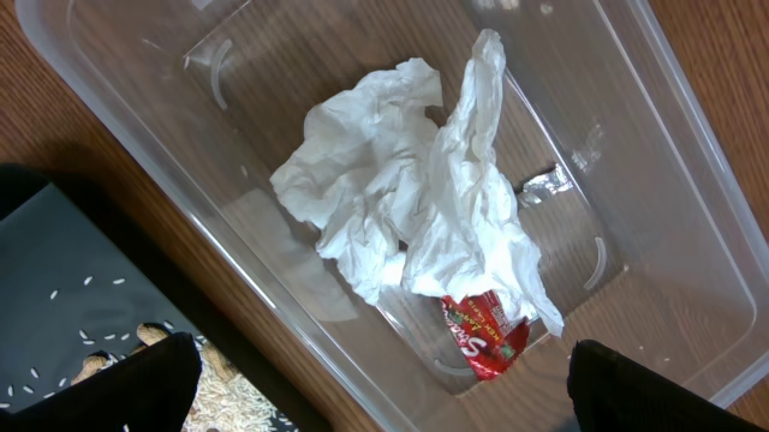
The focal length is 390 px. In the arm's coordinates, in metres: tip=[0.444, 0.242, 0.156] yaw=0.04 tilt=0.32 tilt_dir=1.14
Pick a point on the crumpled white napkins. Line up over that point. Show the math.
Crumpled white napkins: at (409, 228)
Where the gripper would land: (352, 240)
Offset right in the picture ≈ 0.027 m
Offset up in the picture ≈ 0.010 m
Picture right, in the arm's axes = (cos(yaw), sin(yaw)) = (cos(0.04), sin(0.04)) = (0.999, 0.040)
Picture up, in the arm's axes = (-sin(yaw), cos(yaw)) = (-0.040, 0.999)
Move = offset right · picture right + offset up · picture up = 0.027 · (0.999, 0.040) + 0.010 · (-0.040, 0.999) = (0.027, 0.011) m
Target = tip + move = (0.444, 0.242) + (0.027, 0.011) = (0.471, 0.253) m
Length of the move = √(0.027² + 0.011²) = 0.029 m
Lined up before moving (within 0.02 m)? 0.029 ≥ 0.02, so no
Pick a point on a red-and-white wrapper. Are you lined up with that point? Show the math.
Red-and-white wrapper: at (488, 339)
Where the gripper would land: (352, 240)
Offset right in the picture ≈ 0.075 m
Offset up in the picture ≈ -0.055 m
Picture right, in the arm's axes = (cos(yaw), sin(yaw)) = (cos(0.04), sin(0.04)) = (0.999, 0.040)
Picture up, in the arm's axes = (-sin(yaw), cos(yaw)) = (-0.040, 0.999)
Move = offset right · picture right + offset up · picture up = 0.075 · (0.999, 0.040) + (-0.055) · (-0.040, 0.999) = (0.077, -0.052) m
Target = tip + move = (0.444, 0.242) + (0.077, -0.052) = (0.521, 0.190) m
Length of the move = √(0.077² + (-0.052)²) = 0.093 m
Lined up (within 0.02 m)? 0.093 ≥ 0.02, so no
